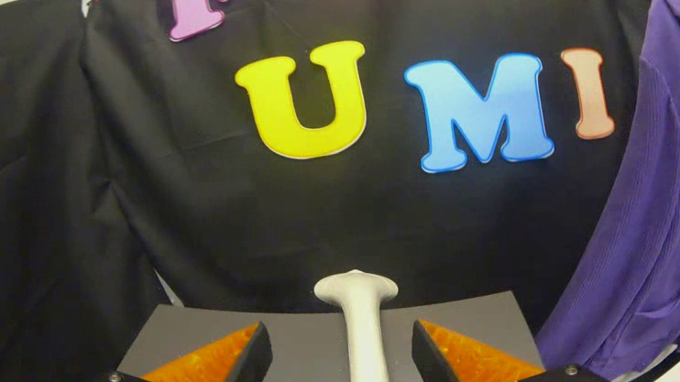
At what distance from the camera does the grey tabletop at (293, 373) appear?
26.7cm.
How far is the grey tabletop at (293, 373) located from the surface at (575, 241)?
Approximately 91.5cm.
What's the length of the vector from the surface at (434, 53) to the surface at (148, 365)?
It's about 87.0cm.
